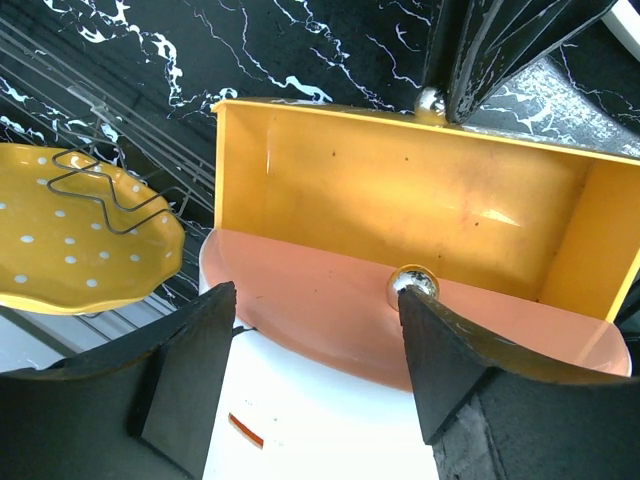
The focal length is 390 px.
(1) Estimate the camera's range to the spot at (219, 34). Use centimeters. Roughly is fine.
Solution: The spot at (219, 34) sits about 35 centimeters away.
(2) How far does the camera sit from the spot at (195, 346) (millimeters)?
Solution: About 104 millimeters.
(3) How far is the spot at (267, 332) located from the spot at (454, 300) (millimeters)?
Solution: Straight line: 94 millimeters.
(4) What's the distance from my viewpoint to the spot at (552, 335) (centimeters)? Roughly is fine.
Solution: The spot at (552, 335) sits about 17 centimeters away.
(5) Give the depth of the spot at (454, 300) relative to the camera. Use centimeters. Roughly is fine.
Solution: Around 19 centimeters.
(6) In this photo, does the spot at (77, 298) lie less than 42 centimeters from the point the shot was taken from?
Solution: yes
